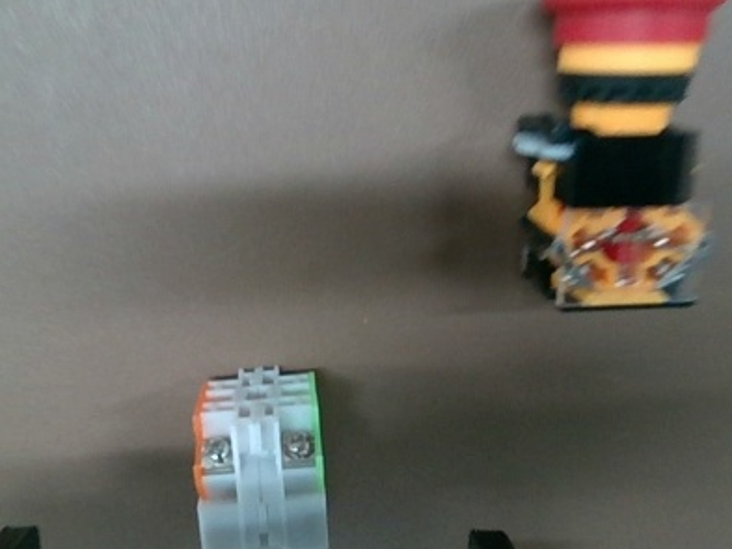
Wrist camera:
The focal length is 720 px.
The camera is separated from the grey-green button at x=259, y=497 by 16.0 centimeters.
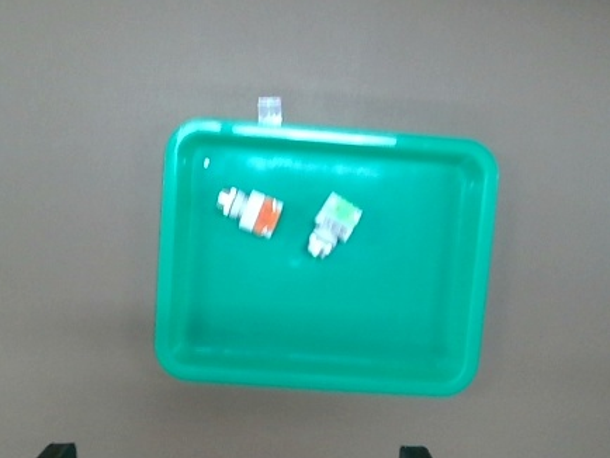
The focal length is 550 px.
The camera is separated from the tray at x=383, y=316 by 58.5 centimeters.
